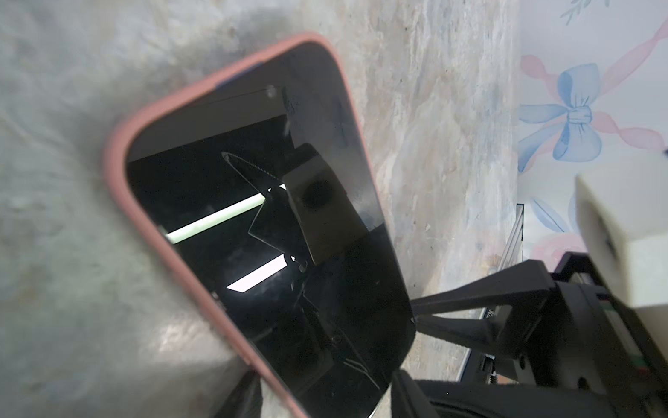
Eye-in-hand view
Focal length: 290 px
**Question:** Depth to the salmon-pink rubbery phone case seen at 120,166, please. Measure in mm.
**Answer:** Roughly 60 mm from the viewpoint.

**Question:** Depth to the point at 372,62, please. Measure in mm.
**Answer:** Roughly 139 mm from the viewpoint.

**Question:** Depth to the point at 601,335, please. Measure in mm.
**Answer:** Roughly 120 mm from the viewpoint.

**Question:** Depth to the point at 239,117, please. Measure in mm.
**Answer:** Roughly 79 mm from the viewpoint.

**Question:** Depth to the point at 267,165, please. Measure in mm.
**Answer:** Roughly 85 mm from the viewpoint.

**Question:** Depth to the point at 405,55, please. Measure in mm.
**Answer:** Roughly 163 mm from the viewpoint.

